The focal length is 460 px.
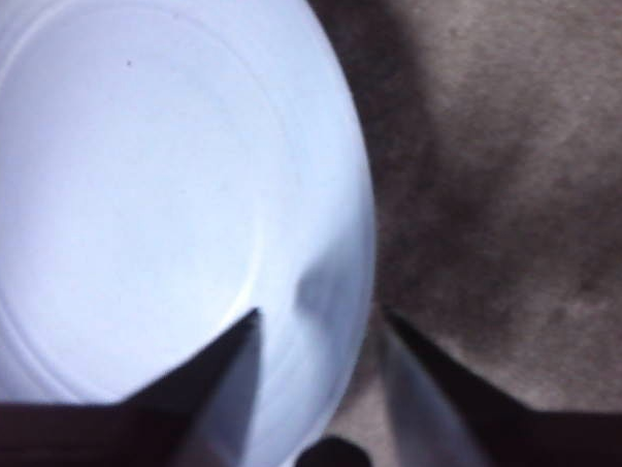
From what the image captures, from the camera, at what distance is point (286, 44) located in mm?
124

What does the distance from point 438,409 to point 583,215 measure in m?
0.063

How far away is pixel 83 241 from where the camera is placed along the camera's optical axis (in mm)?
176

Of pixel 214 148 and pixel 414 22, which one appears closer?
pixel 414 22

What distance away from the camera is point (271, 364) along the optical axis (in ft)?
0.472

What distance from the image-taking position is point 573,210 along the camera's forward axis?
114mm

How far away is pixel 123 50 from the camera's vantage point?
0.515 feet

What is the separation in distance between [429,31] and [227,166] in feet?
0.232

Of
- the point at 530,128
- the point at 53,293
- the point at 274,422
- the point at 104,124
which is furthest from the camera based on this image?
the point at 53,293

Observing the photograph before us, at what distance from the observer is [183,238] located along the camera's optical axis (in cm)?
15.8

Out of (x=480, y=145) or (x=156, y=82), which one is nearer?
(x=480, y=145)

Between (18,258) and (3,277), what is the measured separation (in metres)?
0.012

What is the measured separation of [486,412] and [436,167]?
2.66 inches

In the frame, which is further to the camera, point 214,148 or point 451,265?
point 214,148

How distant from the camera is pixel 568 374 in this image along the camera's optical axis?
0.119 metres

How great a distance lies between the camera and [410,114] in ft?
0.417

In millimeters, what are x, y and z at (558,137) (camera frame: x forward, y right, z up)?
(113, 61, 24)

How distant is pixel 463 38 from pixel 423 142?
0.028 metres

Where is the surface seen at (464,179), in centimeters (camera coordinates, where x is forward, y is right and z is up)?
(12.3, 4.1, 1.5)

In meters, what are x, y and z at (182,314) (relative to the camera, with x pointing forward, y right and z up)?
(0.162, -0.044, -0.028)

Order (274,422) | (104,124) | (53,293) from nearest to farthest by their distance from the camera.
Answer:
(274,422), (104,124), (53,293)

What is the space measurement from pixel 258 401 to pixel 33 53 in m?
0.147

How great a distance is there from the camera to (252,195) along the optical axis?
14.4 centimetres
